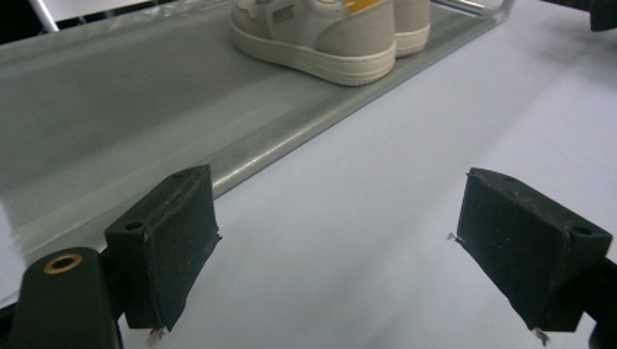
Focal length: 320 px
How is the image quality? Slightly soft and grainy, with dull lighting
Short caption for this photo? Open gripper near sneakers on a shelf
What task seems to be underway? A robot gripper seems to be handling or approaching shoes on a rack.
What depth would a depth sensor at the camera report for the point at [154, 313]? No need to be exact. Reply in plain English. Roughly 0.07 metres from the viewpoint.
What distance separates the spot near [328, 34] from the camera? No need to be exact. Reply in plain English. The spot near [328, 34] sits about 0.22 metres away.
Looking at this photo, is the point at [120, 278] or the point at [245, 162] farther from where the picture was taken? Reply in plain English. The point at [245, 162].
What distance is the point at [165, 122] from the camera at? No need to be exact. Reply in plain English. It's about 0.21 metres away.
